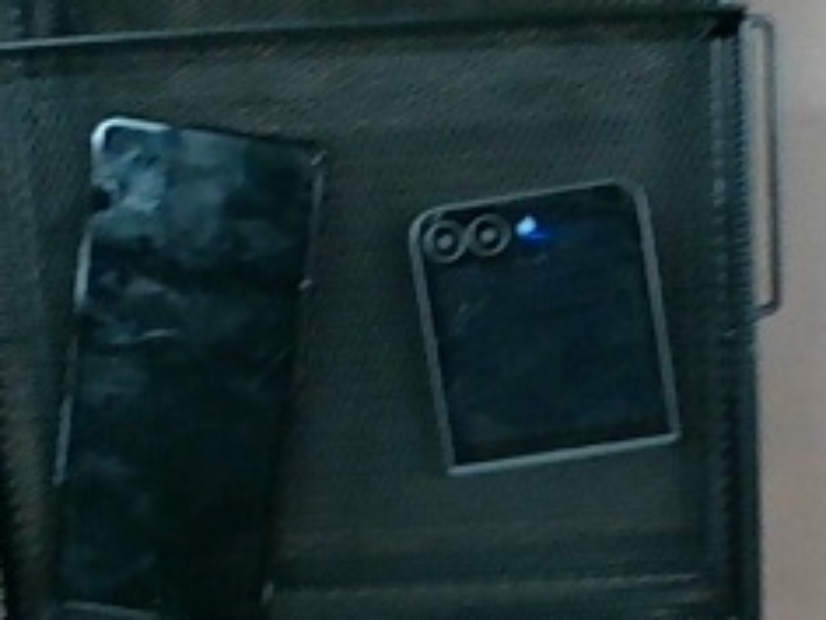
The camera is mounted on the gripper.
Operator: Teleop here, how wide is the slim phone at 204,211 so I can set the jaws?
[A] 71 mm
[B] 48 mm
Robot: [A]
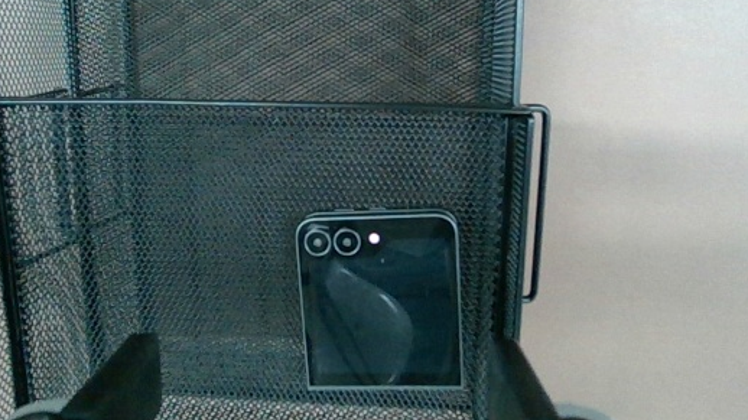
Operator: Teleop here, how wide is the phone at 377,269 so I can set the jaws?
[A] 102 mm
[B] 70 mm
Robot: [B]
